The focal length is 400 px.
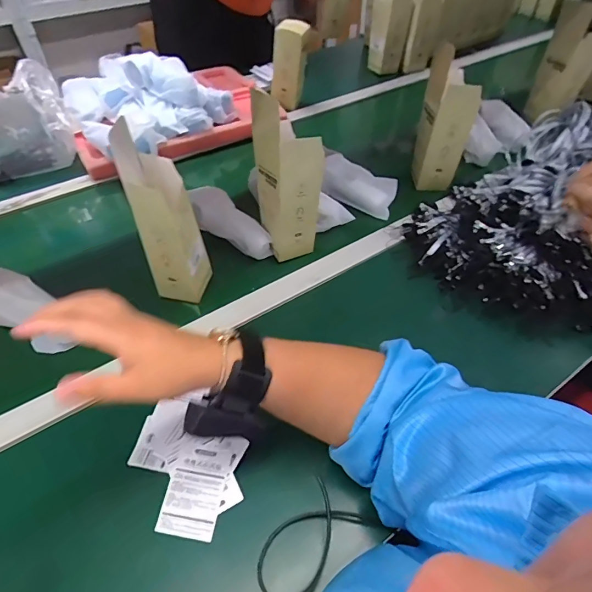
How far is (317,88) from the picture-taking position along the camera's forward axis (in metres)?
1.655

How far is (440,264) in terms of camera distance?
60.6cm

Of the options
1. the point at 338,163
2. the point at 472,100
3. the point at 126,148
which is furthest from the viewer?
the point at 338,163

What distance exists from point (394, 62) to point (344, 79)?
40.3 centimetres

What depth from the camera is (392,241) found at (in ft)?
2.130

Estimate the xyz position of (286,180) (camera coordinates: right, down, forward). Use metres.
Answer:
(-0.013, -0.155, 0.536)

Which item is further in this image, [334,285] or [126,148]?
[334,285]

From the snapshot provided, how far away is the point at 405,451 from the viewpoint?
319 mm

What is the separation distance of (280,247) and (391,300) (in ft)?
0.644

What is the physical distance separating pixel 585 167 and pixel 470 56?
2.440 ft

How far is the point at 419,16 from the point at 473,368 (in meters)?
0.979

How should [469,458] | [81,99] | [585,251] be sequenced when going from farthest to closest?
1. [81,99]
2. [585,251]
3. [469,458]

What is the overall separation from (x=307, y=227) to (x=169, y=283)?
0.706ft

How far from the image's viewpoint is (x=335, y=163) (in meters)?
0.727

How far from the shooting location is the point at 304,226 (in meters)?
0.596

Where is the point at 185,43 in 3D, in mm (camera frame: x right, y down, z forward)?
(-309, -706, 1117)

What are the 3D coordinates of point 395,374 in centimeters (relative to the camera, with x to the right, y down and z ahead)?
(9.0, 7.1, 36.2)

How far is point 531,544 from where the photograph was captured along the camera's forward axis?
164 mm

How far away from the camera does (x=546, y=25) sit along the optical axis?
1545mm

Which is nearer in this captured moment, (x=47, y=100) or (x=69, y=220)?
(x=47, y=100)

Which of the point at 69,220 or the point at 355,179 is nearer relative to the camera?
the point at 355,179

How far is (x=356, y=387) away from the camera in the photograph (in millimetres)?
353

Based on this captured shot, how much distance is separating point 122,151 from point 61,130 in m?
0.440
